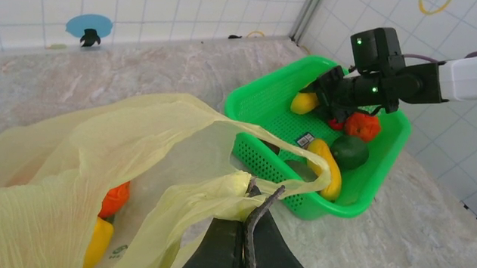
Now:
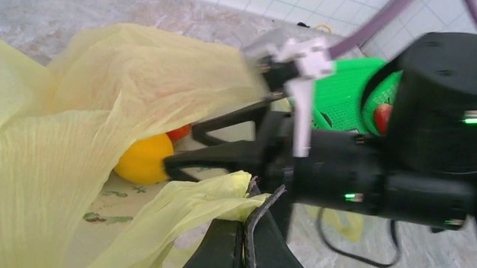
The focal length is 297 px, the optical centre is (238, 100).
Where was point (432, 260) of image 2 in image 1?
[408, 244]
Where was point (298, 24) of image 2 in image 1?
[230, 37]
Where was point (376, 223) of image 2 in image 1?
[347, 228]
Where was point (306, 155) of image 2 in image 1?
hidden
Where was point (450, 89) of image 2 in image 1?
moved
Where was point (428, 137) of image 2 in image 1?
moved
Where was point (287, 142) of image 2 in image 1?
moved
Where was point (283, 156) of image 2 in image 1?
moved
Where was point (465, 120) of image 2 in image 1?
moved
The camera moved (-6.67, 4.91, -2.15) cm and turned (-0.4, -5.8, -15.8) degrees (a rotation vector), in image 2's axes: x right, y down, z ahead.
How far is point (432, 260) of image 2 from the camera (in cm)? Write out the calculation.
Same point in image 1: (408, 244)
Lens distortion: small
With the camera's turn undone = (408, 244) rotated by (0.4, 5.8, 15.8) degrees = (400, 297)
Disparity in y = 297 - 260 = 37 px
Pixels from centre = 297 - 100 = 197 px
Depth = (focal length × move down - pixels from centre × move ahead) / disparity = (297 × 4.91 - 197 × (-2.15)) / 37 = (1458.27 - (-423.55)) / 37 = 1881.82 / 37 = 50.9 cm
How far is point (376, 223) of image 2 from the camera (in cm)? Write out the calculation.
Same point in image 1: (347, 228)
Lens distortion: small
With the camera's turn undone = (347, 228) rotated by (0.4, 5.8, 15.8) degrees = (341, 260)
Disparity in y = 260 - 223 = 37 px
Pixels from centre = 260 - 100 = 160 px
Depth = (focal length × move down - pixels from centre × move ahead) / disparity = (297 × 4.91 - 160 × (-2.15)) / 37 = (1458.27 - (-344)) / 37 = 1802.27 / 37 = 48.7 cm
